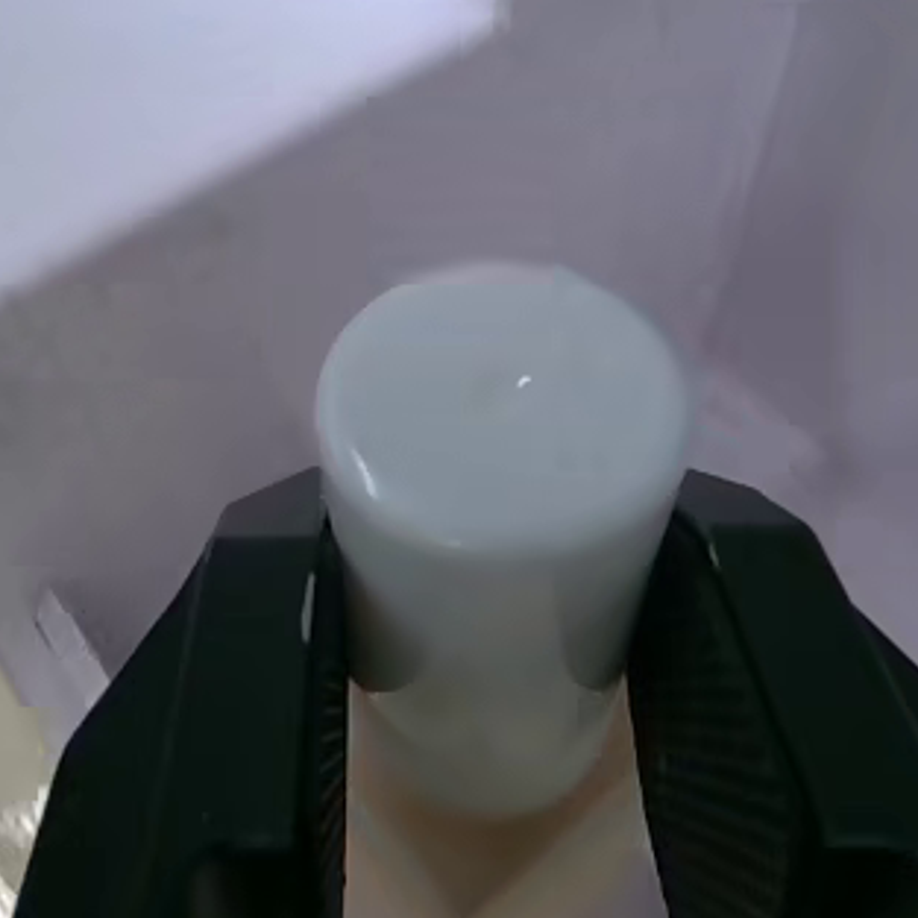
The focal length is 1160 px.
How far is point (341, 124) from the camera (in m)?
0.166
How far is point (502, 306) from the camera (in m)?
0.084
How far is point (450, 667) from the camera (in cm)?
8.3
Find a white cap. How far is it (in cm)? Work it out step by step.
Position in the image: (500, 482)
Endpoints: (338, 542), (658, 542)
Size in pixels = 658 - 338 = 320 px
True size ≈ 2.1 cm
Distance from the camera = focal length · true size / size in pixels = 1160 · 2.1 / 320 = 7.6 cm
